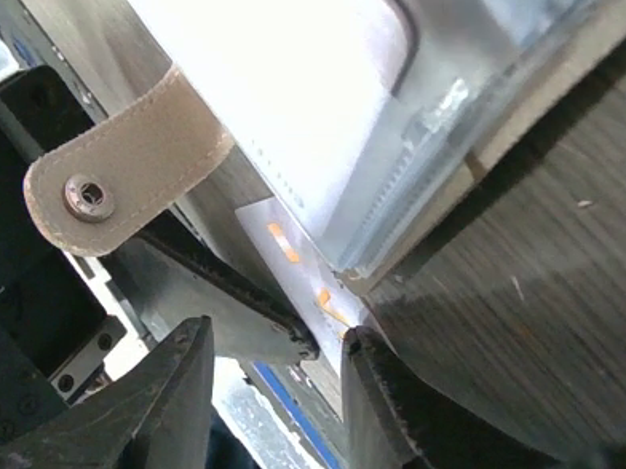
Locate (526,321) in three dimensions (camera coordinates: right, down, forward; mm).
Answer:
(27, 11, 89)

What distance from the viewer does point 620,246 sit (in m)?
0.066

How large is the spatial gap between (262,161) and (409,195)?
3.5 cm

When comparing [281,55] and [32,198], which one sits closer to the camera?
[281,55]

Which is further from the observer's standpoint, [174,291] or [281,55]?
[174,291]

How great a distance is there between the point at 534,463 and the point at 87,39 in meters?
0.195

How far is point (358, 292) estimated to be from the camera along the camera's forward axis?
0.448 feet

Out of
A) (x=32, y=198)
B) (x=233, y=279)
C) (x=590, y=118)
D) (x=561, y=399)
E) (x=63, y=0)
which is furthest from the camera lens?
(x=63, y=0)

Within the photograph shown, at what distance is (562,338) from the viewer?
84 mm

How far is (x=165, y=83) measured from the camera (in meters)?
0.143

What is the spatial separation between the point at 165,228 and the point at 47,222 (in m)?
0.080

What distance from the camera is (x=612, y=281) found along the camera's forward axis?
7.0 cm

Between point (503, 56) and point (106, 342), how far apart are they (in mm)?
215

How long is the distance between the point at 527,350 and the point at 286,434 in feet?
0.894

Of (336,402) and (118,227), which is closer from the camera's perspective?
(118,227)

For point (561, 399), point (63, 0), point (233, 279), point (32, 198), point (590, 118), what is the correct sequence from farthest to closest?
point (63, 0) → point (233, 279) → point (32, 198) → point (561, 399) → point (590, 118)

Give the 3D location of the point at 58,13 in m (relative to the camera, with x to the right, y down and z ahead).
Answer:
(-0.089, -0.077, 0.238)

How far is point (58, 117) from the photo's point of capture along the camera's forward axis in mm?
208

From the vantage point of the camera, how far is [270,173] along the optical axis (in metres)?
0.103

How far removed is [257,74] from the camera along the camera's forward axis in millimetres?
85

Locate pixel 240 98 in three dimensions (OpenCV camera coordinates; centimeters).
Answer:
(-1.0, -1.9, 9.6)

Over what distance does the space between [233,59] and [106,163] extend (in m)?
0.053

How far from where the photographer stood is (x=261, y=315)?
0.191m
